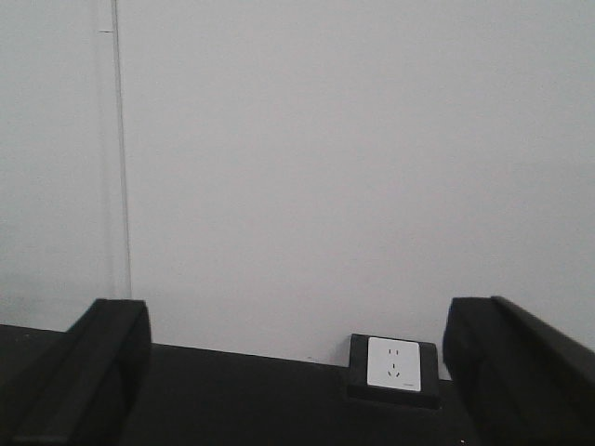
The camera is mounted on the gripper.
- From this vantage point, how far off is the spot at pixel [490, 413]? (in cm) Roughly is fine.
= 9
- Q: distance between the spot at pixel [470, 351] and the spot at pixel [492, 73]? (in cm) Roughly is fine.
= 70
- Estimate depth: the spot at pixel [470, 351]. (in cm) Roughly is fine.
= 10
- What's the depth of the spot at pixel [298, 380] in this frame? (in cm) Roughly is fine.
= 80
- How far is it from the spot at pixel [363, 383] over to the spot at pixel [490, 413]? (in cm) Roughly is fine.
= 71
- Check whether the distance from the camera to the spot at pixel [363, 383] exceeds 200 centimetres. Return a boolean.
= False
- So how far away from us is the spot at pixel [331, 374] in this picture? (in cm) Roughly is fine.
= 82
